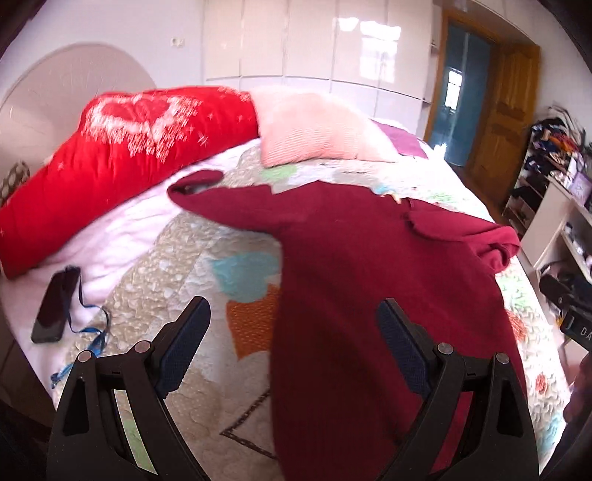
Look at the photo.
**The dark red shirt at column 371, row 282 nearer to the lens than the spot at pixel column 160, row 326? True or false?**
false

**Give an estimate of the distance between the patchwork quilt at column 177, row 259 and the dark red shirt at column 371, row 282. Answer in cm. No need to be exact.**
roughly 27 centimeters

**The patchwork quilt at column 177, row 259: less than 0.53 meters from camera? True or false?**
true

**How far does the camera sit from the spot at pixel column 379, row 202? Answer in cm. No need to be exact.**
I'd estimate 43 centimeters.

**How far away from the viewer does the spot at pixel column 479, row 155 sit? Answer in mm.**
Roughly 2117 millimeters from the viewpoint.

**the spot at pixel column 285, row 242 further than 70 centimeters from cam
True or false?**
false

